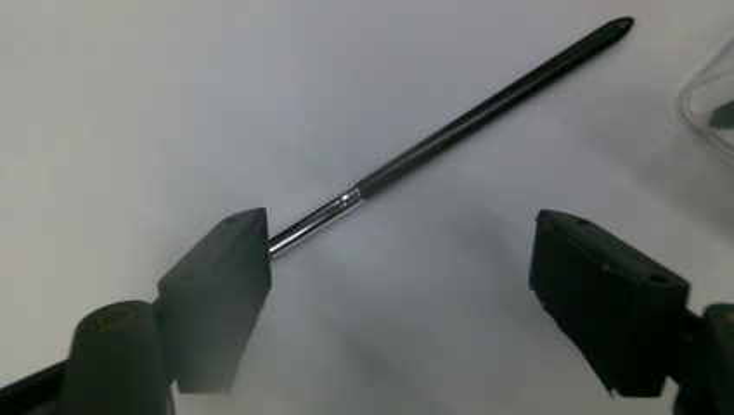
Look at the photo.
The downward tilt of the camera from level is 80°.
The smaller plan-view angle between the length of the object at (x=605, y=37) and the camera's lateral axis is 32°.
